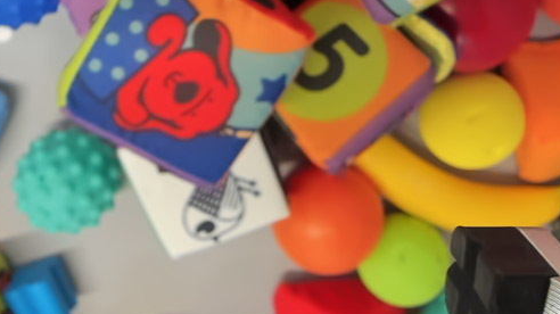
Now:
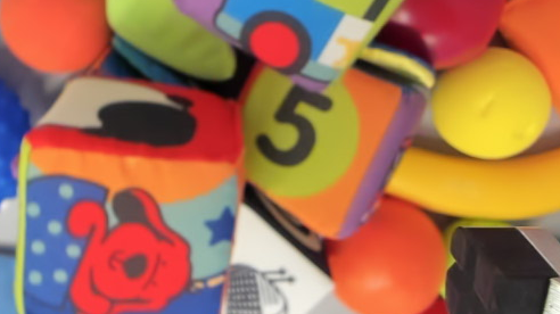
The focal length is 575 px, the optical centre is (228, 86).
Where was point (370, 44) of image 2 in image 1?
[420, 15]
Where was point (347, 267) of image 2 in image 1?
[300, 208]
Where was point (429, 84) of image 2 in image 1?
[441, 77]
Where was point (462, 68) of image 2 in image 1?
[466, 79]
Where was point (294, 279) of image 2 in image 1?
[259, 194]
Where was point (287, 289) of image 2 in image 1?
[249, 200]
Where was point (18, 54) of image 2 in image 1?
out of view
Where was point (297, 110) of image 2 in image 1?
[335, 46]
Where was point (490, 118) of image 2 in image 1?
[472, 128]
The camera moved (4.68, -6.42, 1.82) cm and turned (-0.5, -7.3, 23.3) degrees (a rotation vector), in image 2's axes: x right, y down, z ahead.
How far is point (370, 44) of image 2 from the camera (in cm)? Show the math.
In image 1: (420, 15)
Lens distortion: small
With the camera's turn undone = (420, 15) rotated by (0.5, 7.3, -23.3) degrees = (456, -82)
Disparity in y = -82 - 44 = -126 px
Pixels from centre = -82 - 86 = -168 px
Depth = (focal length * move down - pixels from centre * move ahead) / disparity = (575 * (-6.42) - (-168) * 1.82) / (-126) = (-3691.5 - (-305.76)) / (-126) = -3385.74 / (-126) = 26.9 cm
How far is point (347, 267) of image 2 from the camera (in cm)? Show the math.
In image 1: (300, 208)
Lens distortion: small
With the camera's turn undone = (300, 208) rotated by (0.5, 7.3, -23.3) degrees = (417, 152)
Disparity in y = 152 - 267 = -115 px
Pixels from centre = 152 - 86 = 66 px
Depth = (focal length * move down - pixels from centre * move ahead) / disparity = (575 * (-6.42) - 66 * 1.82) / (-115) = (-3691.5 - 120.12) / (-115) = -3811.62 / (-115) = 33.1 cm
